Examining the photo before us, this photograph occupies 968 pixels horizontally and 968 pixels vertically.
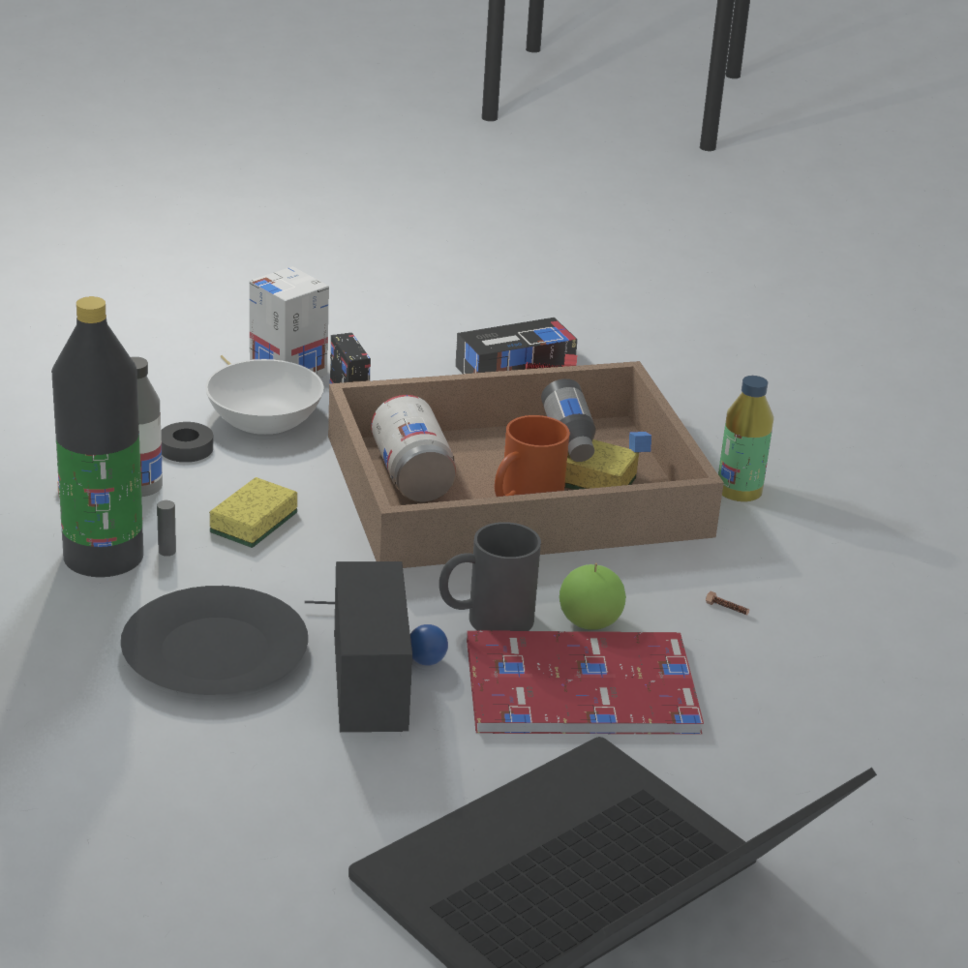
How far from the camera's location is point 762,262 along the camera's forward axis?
2958mm

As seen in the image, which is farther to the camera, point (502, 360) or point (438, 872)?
point (502, 360)

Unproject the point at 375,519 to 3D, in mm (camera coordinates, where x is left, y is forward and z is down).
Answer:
(121, 2192, 39)

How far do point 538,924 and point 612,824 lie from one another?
0.505ft

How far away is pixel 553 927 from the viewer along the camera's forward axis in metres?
1.71

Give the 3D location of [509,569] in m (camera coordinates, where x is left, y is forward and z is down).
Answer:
(-0.027, 2.050, 0.089)

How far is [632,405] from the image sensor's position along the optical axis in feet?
8.20

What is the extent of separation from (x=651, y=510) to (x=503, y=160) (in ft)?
3.80

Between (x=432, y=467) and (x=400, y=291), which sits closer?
(x=432, y=467)

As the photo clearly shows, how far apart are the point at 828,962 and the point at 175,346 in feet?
4.26

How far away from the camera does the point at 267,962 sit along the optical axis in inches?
65.91

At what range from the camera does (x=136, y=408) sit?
2083mm

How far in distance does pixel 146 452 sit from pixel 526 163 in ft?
3.88

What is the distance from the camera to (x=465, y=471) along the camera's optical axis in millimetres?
2380

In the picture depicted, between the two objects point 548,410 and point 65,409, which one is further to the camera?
point 548,410

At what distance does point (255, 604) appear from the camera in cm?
210.1

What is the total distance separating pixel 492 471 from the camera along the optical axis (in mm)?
2384
